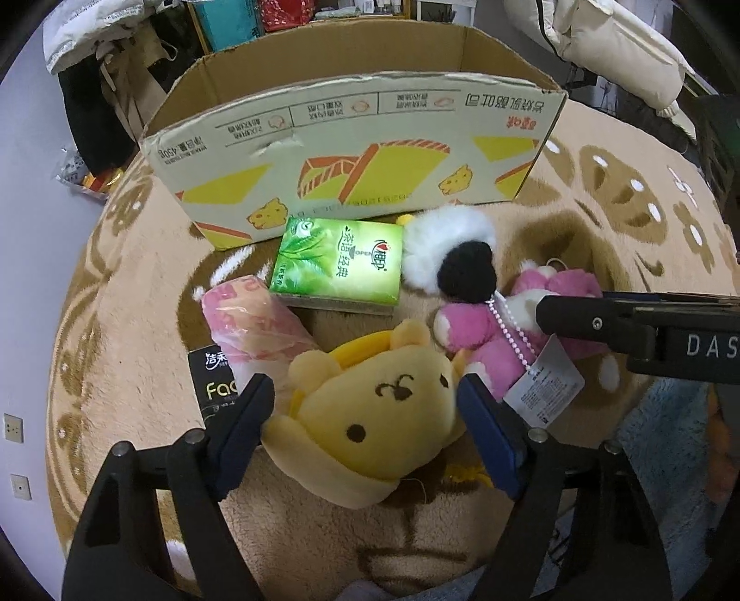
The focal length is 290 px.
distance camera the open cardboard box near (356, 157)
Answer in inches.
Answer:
6 in
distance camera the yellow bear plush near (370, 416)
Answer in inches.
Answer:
4 in
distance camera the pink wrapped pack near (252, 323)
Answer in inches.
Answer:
6 in
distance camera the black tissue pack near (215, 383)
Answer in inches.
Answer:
6 in
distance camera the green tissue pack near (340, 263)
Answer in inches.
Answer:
6 in
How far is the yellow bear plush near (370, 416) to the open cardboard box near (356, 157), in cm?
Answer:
13 cm
